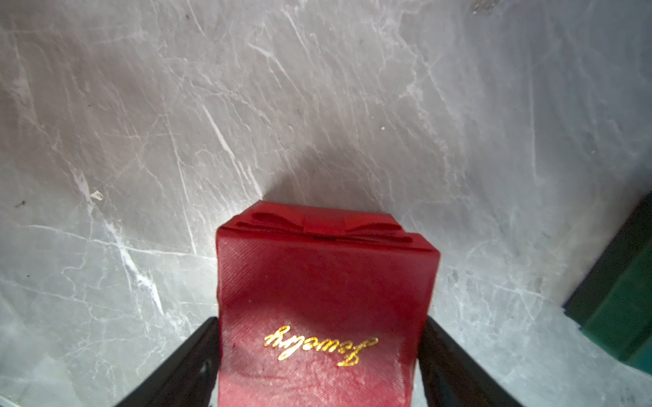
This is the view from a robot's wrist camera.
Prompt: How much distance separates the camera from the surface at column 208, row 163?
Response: 139 mm.

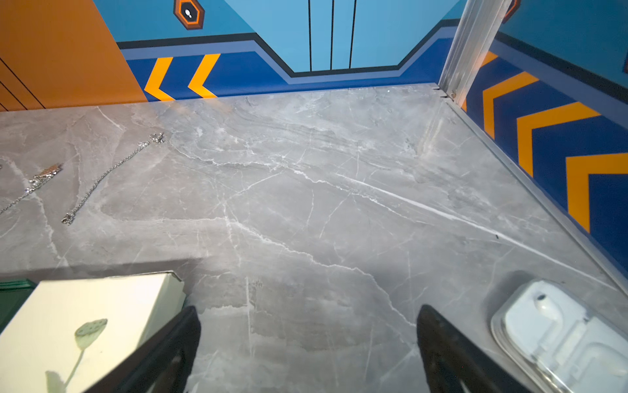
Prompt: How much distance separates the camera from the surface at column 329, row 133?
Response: 307 mm.

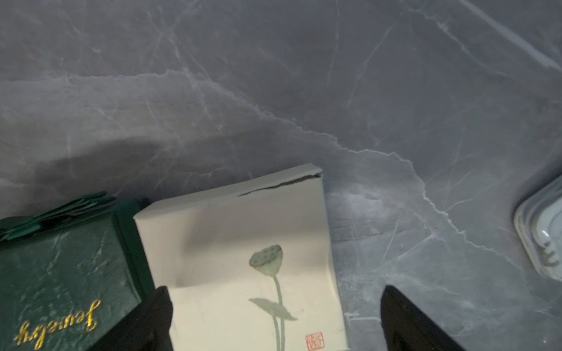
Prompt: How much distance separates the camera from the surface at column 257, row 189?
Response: 103 mm.

